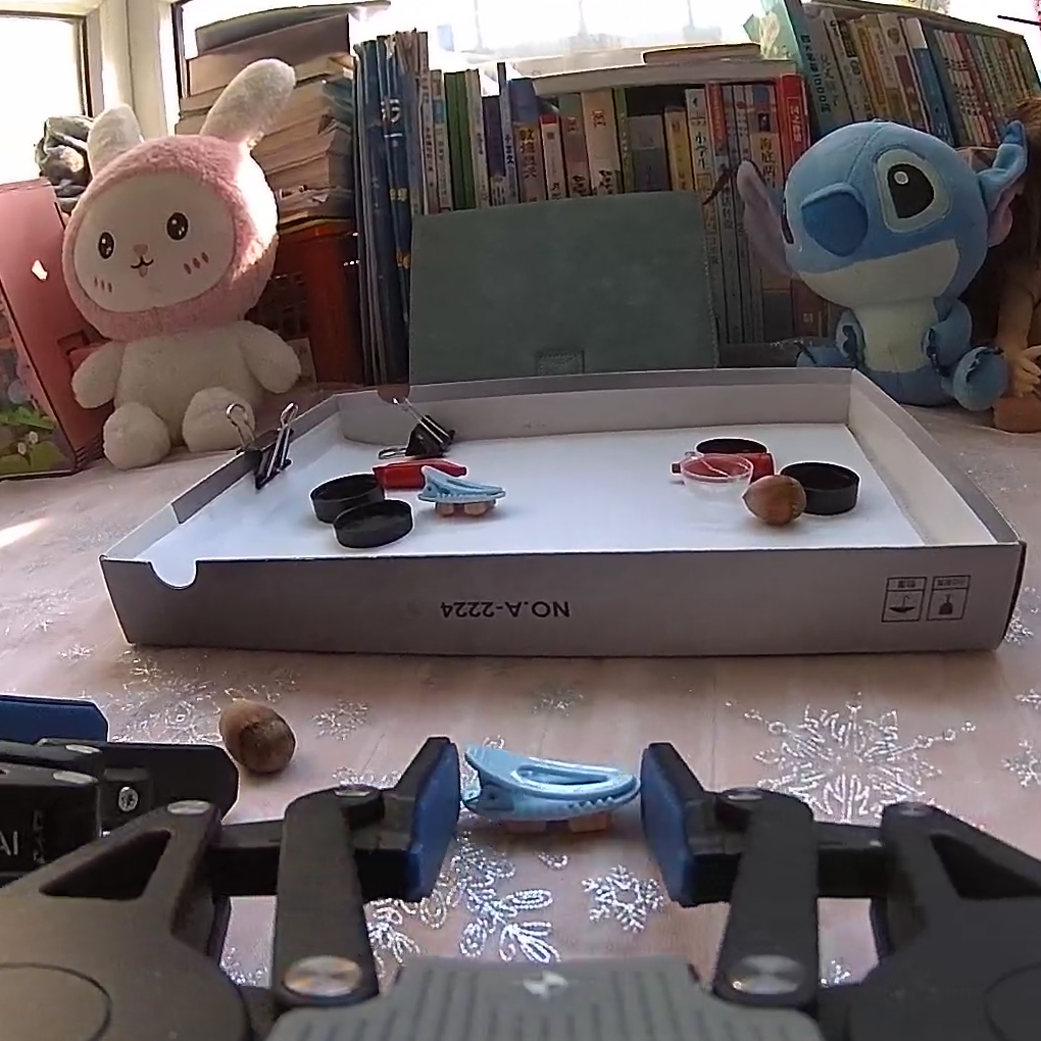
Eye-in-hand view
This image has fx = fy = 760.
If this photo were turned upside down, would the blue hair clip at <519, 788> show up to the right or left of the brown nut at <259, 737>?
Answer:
Left.
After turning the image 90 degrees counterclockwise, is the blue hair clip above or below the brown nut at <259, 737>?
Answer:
Above.
